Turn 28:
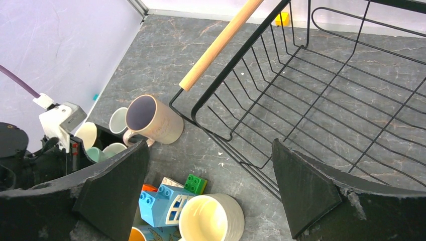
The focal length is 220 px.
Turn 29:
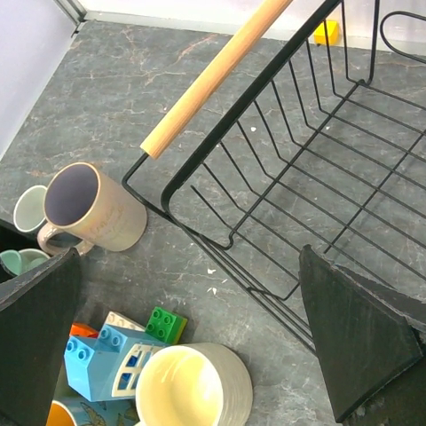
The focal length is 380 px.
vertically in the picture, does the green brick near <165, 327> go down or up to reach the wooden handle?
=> up
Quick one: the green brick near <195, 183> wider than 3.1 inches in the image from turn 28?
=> no
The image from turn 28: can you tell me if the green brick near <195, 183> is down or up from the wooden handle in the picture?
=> down
